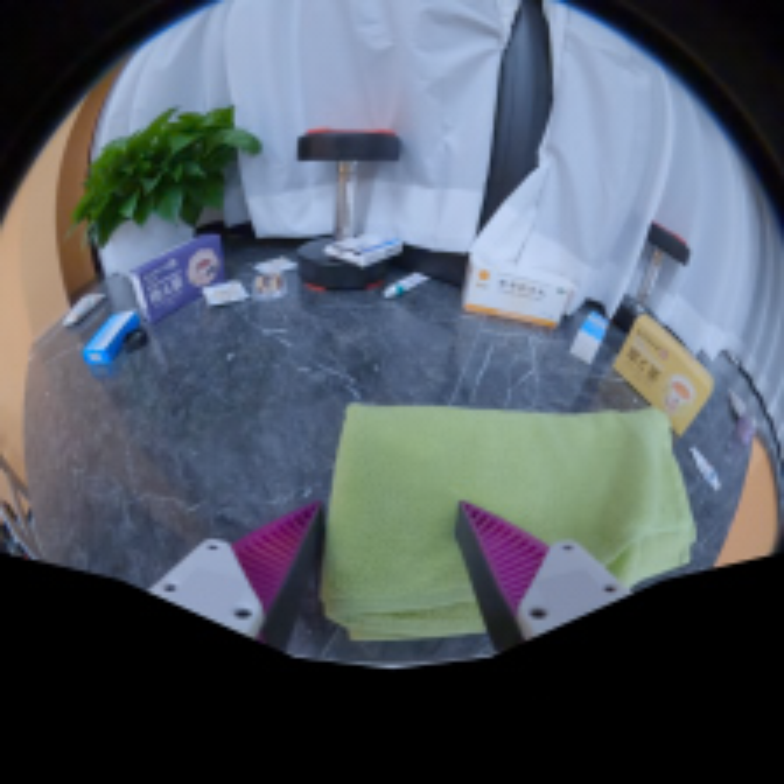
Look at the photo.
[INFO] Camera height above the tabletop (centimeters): 21.7
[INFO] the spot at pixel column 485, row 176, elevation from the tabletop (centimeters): 21.0
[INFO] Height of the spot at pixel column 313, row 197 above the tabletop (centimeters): 12.9
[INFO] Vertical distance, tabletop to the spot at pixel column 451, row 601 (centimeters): 2.2
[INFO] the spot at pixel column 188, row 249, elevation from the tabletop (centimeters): 9.1
